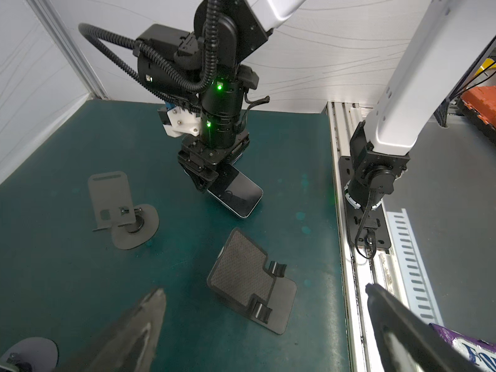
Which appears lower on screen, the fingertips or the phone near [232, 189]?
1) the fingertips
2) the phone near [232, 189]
1
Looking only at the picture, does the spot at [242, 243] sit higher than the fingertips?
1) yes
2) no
1
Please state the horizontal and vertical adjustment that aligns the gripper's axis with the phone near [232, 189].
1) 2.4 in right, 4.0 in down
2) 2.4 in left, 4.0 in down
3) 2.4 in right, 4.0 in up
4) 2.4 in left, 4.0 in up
2
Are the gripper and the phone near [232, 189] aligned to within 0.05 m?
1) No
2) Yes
1
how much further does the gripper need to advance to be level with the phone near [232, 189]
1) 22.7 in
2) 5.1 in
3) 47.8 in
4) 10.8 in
4
